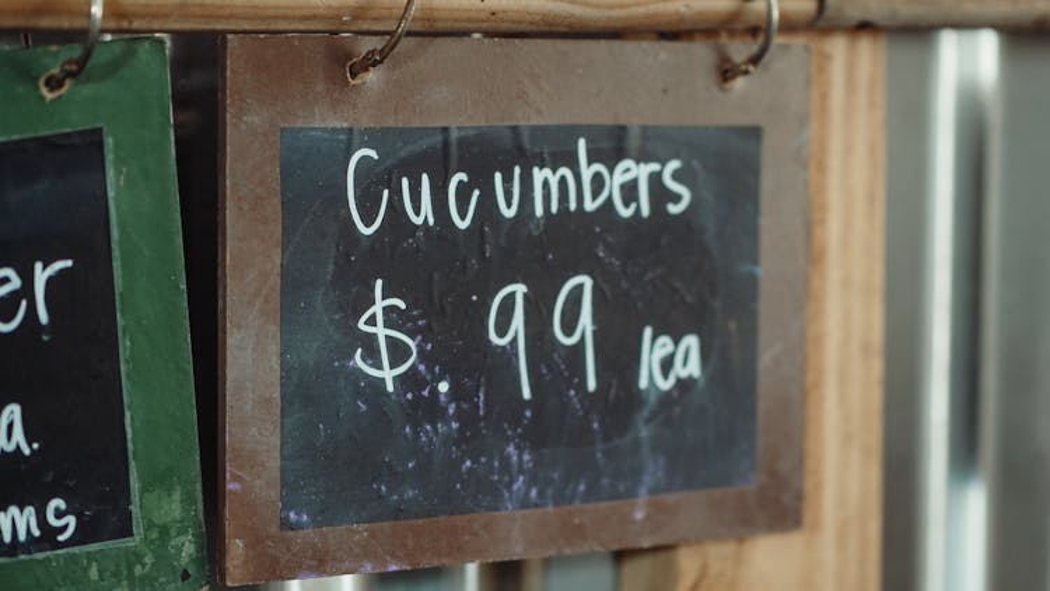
Q: What's the distance from my viewpoint to the hanging sign @ (507,301) (inches)?
A: 36.9 in or so.
Q: How far is the point at (101,366) from where the picture was taken (inches)?
A: 34.6 in.
Q: I want the one farther from the camera, the point at (175,426) or the point at (1026,418).
A: The point at (1026,418) sits farther back.
Q: How much distance separates the camera from the point at (591,495) (inches)?
A: Approximately 37.8 in.
